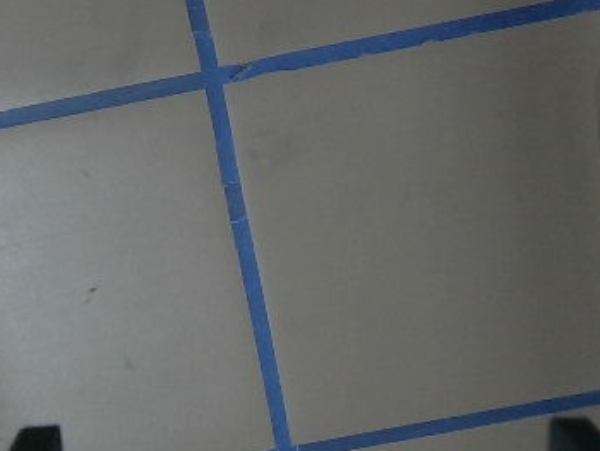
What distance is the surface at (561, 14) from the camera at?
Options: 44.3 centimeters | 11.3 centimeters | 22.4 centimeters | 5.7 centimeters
44.3 centimeters

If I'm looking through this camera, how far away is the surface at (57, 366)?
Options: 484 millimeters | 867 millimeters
484 millimeters

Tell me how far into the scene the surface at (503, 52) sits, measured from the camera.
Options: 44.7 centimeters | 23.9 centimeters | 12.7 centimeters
44.7 centimeters

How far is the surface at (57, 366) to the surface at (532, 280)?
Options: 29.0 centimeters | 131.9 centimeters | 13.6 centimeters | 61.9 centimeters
29.0 centimeters

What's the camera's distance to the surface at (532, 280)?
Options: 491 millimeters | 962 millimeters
491 millimeters

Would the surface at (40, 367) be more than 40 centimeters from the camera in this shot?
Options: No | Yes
Yes

